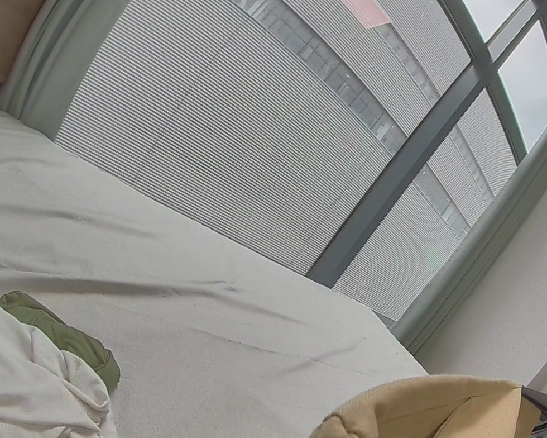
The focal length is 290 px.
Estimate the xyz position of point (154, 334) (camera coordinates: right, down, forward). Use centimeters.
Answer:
(-19.5, 17.1, 43.1)

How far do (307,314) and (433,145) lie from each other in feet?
3.72

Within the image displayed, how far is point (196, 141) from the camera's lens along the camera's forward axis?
3.954ft

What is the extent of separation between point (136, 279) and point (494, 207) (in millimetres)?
2056

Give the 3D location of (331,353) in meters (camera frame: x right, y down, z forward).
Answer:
(0.151, 0.367, 0.726)

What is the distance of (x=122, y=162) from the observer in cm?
112.4

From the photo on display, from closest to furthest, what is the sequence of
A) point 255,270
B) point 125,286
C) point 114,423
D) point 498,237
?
point 114,423 → point 125,286 → point 255,270 → point 498,237

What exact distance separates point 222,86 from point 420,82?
1010 mm

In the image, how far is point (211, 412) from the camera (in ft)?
1.13

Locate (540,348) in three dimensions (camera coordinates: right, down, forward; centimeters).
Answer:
(171.9, 78.0, 123.4)

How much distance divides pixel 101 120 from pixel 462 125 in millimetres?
1788

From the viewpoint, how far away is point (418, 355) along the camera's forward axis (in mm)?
1791

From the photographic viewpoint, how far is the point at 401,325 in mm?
1710

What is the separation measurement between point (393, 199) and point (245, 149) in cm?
77.3

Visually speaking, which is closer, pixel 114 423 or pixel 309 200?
pixel 114 423

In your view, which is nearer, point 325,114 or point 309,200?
point 325,114

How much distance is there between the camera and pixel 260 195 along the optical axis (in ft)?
4.49

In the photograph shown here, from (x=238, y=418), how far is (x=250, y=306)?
1.201ft

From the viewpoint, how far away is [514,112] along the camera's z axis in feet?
5.23

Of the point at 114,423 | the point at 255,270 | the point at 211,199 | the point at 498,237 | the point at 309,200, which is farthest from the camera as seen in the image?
the point at 498,237

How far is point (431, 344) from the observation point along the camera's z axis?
1809mm

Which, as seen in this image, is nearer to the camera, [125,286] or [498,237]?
[125,286]

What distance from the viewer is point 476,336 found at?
1.59 meters
